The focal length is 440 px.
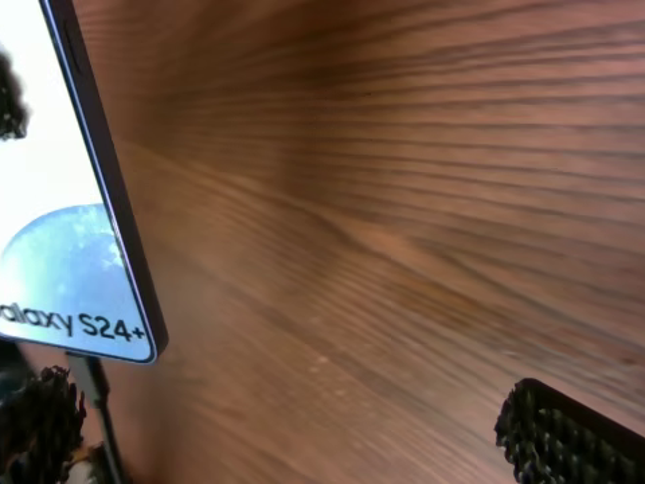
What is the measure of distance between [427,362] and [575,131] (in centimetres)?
11.1

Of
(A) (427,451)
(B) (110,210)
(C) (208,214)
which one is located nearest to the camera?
(B) (110,210)

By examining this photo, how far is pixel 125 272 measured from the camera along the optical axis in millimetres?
118

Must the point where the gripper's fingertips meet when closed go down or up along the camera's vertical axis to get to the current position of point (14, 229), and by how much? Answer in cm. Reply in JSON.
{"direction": "up", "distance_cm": 3.8}

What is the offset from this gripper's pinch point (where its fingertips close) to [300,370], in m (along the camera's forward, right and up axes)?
(0.162, -0.008, -0.041)

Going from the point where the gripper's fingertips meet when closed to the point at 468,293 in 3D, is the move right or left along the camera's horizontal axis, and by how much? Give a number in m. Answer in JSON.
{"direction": "right", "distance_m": 0.065}

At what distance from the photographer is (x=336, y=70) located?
0.210 meters

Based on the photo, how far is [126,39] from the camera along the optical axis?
0.336 m

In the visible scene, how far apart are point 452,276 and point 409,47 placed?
0.098m

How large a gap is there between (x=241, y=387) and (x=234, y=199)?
130 millimetres

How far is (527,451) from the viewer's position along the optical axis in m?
0.092

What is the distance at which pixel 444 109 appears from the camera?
17.8 cm

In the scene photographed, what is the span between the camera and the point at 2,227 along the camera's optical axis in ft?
0.401

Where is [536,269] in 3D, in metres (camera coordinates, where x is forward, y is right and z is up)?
(0.165, 0.079, -0.010)

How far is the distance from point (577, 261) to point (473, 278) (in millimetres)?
38

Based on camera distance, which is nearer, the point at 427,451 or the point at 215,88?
the point at 427,451

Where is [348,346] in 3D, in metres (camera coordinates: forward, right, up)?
(0.230, 0.013, -0.054)

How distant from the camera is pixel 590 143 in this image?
148 millimetres

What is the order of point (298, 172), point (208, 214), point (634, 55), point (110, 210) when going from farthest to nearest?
point (208, 214) > point (298, 172) > point (634, 55) > point (110, 210)

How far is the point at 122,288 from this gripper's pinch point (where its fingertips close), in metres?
0.062

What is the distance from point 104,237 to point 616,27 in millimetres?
165

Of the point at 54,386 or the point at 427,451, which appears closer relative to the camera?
the point at 54,386

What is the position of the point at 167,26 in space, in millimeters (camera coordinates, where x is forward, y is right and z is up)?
(297, -108, 150)

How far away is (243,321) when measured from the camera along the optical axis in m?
0.286

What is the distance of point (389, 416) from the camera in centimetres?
21.9

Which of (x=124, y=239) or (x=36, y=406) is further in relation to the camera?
(x=124, y=239)

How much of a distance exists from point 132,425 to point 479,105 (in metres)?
0.442
